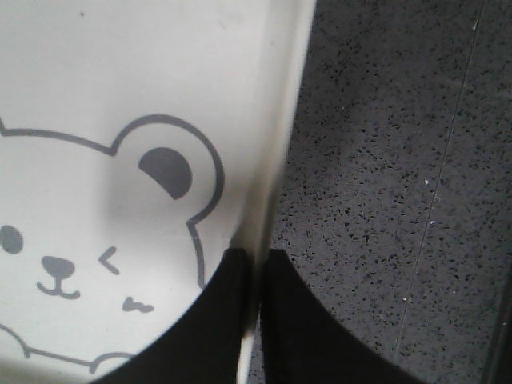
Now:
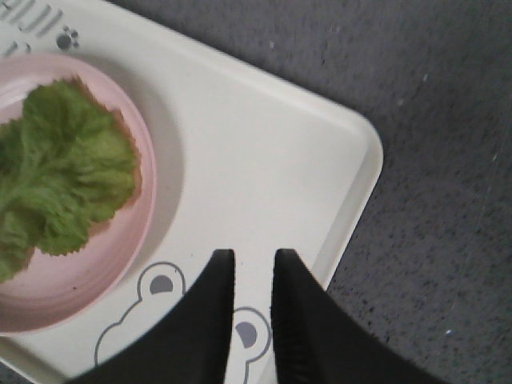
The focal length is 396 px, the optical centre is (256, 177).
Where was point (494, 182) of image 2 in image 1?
[479, 59]
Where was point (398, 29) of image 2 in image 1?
out of view
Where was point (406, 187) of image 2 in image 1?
[380, 78]
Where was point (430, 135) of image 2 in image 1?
[406, 12]
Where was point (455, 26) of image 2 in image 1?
out of view
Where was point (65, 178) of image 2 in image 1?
out of view
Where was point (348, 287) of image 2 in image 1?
[323, 196]
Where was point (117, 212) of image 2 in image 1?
hidden
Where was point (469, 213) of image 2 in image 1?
[452, 98]
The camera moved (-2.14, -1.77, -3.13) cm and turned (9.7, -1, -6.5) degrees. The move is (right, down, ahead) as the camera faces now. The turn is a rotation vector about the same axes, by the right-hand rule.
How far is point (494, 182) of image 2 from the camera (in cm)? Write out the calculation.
In image 1: (479, 59)
Lens distortion: small
With the camera's turn undone = (479, 59) rotated by (-9.7, 1, 6.5) degrees = (489, 154)
Parallax in y = 154 - 182 = -28 px
Pixels from centre = 154 - 177 = -23 px
Depth = (focal length * move down - pixels from centre * move ahead) / parallax = (396 * (-1.77) - (-23) * (-3.13)) / (-28) = (-700.92 - 71.99) / (-28) = -772.91 / (-28) = 27.6 cm
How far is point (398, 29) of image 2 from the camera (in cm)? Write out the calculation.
In image 1: out of view, so can't triangulate
Depth ≈ 31.2 cm
